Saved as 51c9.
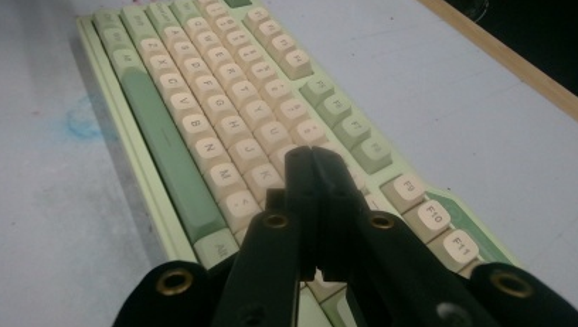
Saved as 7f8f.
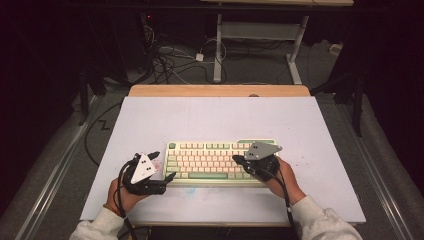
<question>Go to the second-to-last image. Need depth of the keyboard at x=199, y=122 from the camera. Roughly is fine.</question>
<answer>The z-distance from the camera to the keyboard at x=199, y=122 is 174 millimetres.</answer>
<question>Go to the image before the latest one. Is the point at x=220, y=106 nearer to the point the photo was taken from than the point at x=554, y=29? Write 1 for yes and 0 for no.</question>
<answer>1</answer>
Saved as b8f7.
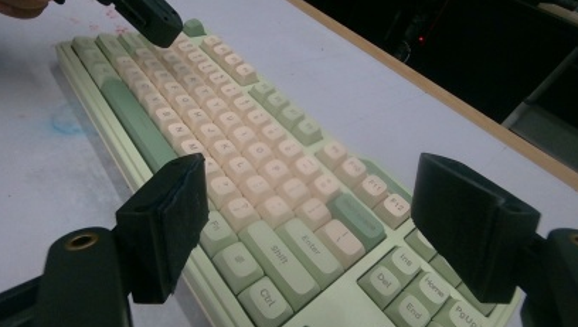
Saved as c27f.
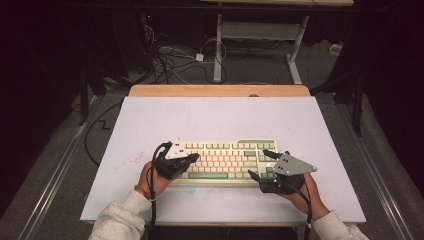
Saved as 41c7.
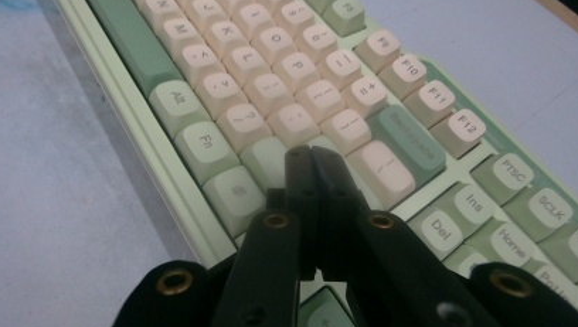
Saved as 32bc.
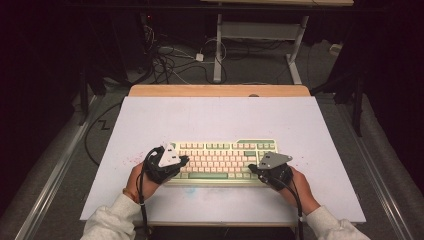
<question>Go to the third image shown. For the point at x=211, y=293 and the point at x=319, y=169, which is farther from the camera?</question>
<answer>Of the point at x=211, y=293 and the point at x=319, y=169, the more remote from the camera is the point at x=319, y=169.</answer>
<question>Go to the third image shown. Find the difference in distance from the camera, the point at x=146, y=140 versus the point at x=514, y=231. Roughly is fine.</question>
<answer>From the viewpoint, the point at x=146, y=140 is farther than the point at x=514, y=231 by approximately 127 millimetres.</answer>
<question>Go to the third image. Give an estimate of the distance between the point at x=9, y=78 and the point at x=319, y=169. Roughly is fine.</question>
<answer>Measured in 3D, the distance from the point at x=9, y=78 to the point at x=319, y=169 is 261 millimetres.</answer>
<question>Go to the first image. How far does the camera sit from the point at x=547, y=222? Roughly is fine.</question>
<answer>The camera sees the point at x=547, y=222 at a depth of 223 millimetres.</answer>
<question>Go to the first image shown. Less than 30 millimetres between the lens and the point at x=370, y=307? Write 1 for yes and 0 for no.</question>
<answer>0</answer>
